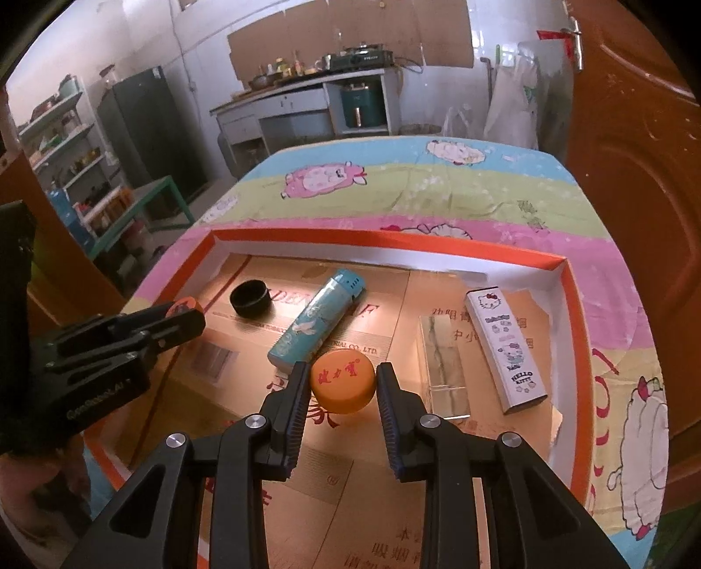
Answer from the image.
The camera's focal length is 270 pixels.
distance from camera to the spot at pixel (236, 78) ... 1.551 meters
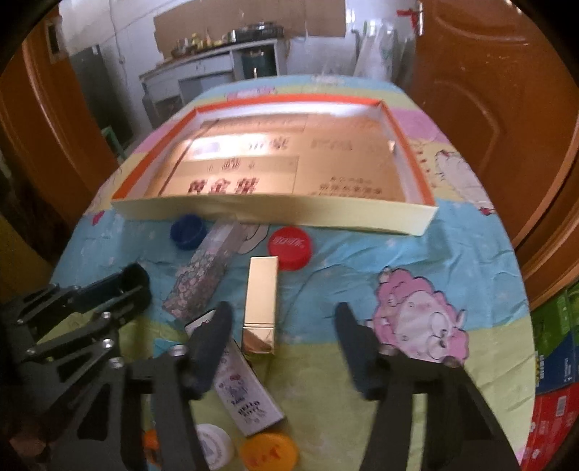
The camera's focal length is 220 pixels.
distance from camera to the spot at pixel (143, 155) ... 0.289 meters
